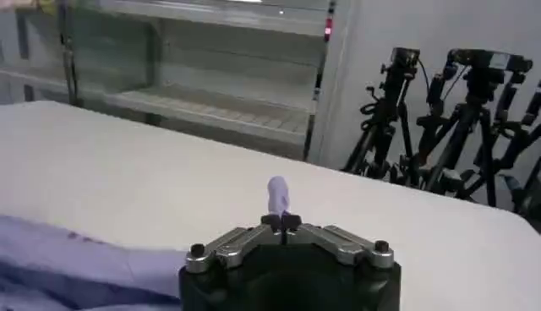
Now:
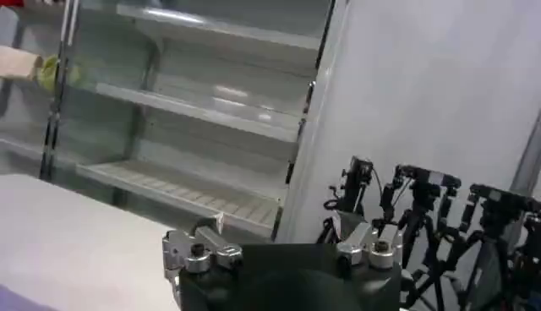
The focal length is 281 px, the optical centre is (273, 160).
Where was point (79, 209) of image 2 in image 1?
[103, 127]
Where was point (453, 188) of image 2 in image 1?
[520, 73]
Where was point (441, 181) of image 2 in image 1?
[506, 64]
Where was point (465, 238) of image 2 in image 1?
[529, 132]
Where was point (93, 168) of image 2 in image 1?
[119, 96]
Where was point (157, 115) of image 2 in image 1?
[172, 33]
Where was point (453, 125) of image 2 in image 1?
out of view
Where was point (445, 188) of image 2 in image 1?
[510, 74]
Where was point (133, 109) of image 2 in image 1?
[145, 29]
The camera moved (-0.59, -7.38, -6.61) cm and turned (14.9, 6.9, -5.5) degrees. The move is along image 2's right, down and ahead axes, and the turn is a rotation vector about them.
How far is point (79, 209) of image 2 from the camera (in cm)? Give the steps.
In image 1: (103, 127)
Lens distortion: small
Without the rotation = (103, 127) rotated by (-14.9, -6.9, 5.5) degrees = (55, 181)
Parallax in y = 181 - 209 = -28 px
Pixels from centre = 181 - 160 = 21 px
Depth = (focal length · move down - pixels from centre · move ahead) / parallax = (281 · (-7.38) - 21 · (-6.61)) / (-28) = (-2073.78 - (-138.81)) / (-28) = -1934.97 / (-28) = 69.1 cm
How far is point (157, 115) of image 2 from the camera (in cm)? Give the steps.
In image 1: (172, 33)
Lens distortion: small
Without the rotation = (172, 33) rotated by (-14.9, -6.9, 5.5) degrees = (151, 99)
Parallax in y = 99 - 115 = -16 px
Pixels from centre = 99 - 160 = -61 px
Depth = (focal length · move down - pixels from centre · move ahead) / parallax = (281 · (-7.38) - (-61) · (-6.61)) / (-16) = (-2073.78 - 403.21) / (-16) = -2476.99 / (-16) = 154.8 cm
